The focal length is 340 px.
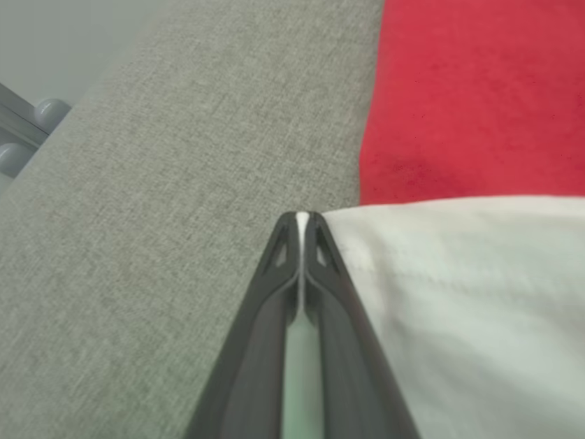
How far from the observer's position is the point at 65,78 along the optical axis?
0.401m

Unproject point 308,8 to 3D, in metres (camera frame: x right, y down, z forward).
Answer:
(0.007, -0.087, 0.135)

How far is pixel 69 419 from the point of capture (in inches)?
3.87

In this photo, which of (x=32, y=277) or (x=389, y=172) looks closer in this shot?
(x=389, y=172)

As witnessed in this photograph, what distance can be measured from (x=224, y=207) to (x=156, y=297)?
3.4cm

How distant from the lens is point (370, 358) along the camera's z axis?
6.3 cm

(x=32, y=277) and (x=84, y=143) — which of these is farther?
(x=84, y=143)

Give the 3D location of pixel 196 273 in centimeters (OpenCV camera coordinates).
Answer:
(-2.9, 1.6, 10.3)

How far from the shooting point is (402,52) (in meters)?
0.107

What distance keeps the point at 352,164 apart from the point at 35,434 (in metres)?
0.124

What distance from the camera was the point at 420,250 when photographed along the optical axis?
87mm

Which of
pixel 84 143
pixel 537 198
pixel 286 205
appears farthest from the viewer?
pixel 84 143

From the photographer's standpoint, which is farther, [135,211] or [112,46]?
[112,46]

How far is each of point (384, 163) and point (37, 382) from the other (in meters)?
0.127

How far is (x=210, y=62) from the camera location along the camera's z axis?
142 mm

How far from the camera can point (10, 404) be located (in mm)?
107

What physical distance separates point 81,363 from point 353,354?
0.288 feet

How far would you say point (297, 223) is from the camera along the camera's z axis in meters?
0.095

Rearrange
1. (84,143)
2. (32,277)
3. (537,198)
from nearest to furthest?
(537,198) → (32,277) → (84,143)

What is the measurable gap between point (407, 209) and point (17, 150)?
48.3 cm

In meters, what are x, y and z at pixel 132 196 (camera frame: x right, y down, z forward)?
(-0.059, -0.008, 0.124)

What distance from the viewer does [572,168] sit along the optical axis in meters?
0.082

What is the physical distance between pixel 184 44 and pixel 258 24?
1.50 inches
